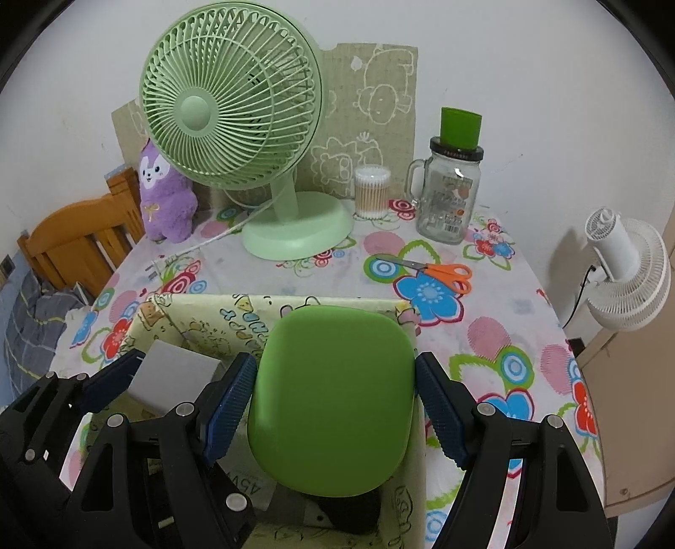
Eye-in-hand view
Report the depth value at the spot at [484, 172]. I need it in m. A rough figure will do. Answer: 0.40 m
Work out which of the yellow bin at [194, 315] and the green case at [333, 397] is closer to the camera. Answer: the green case
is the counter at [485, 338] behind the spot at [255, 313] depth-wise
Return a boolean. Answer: true
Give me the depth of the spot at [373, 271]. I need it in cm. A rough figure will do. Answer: 32 cm
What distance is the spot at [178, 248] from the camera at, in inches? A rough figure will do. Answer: 15 in
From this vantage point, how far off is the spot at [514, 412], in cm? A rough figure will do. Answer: 18 cm
